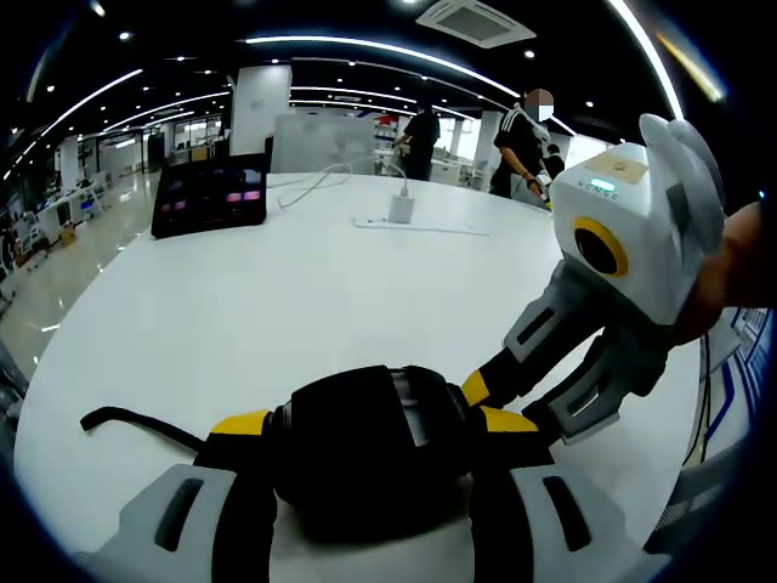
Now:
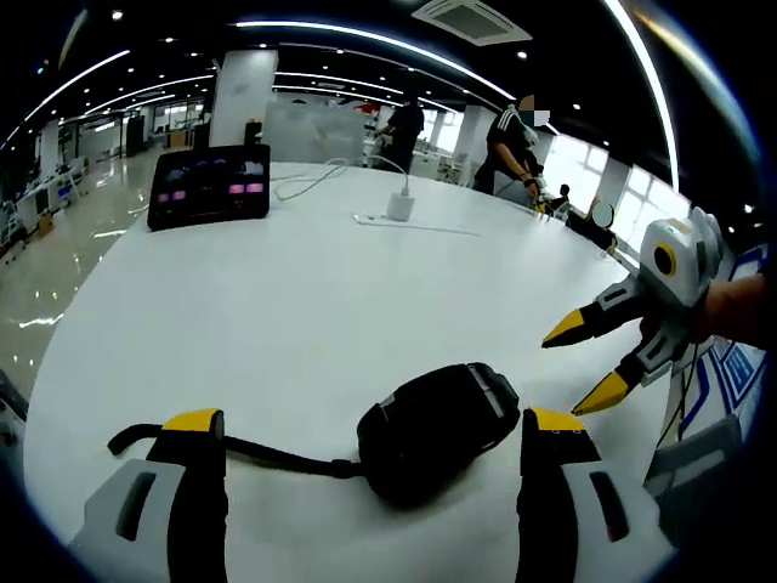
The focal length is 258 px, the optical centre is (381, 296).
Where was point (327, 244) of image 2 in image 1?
[319, 247]
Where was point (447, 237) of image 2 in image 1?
[452, 238]
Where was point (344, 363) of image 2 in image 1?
[308, 363]
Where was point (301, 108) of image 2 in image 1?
[313, 120]
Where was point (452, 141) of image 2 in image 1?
[471, 149]
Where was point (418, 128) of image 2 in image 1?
[434, 136]
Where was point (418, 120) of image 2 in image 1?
[434, 128]
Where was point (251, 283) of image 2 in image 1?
[236, 284]
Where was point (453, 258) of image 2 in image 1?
[455, 257]
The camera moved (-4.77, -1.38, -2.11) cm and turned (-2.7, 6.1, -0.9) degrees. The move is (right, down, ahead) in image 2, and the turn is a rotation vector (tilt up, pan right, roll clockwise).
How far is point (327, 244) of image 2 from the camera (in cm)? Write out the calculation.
In image 1: (319, 247)
Lens distortion: small
Corrected for the turn = (319, 247) rotated by (2.7, -6.1, 0.9) degrees = (289, 231)
Parallax in x = 289 - 327 = -38 px
Pixels from centre = 289 - 381 = -92 px
Depth = (focal length × move right - pixels from centre × move ahead) / parallax = (258 × (-4.77) - (-92) × (-2.11)) / (-38) = (-1230.66 - 194.12) / (-38) = -1424.78 / (-38) = 37.5 cm
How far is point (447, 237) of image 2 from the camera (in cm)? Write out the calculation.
In image 1: (452, 238)
Lens distortion: small
Corrected for the turn = (452, 238) rotated by (2.7, -6.1, 0.9) degrees = (425, 227)
Parallax in x = 425 - 447 = -22 px
Pixels from centre = 425 - 381 = 44 px
Depth = (focal length × move right - pixels from centre × move ahead) / parallax = (258 × (-4.77) - 44 × (-2.11)) / (-22) = (-1230.66 - (-92.84)) / (-22) = -1137.82 / (-22) = 51.7 cm
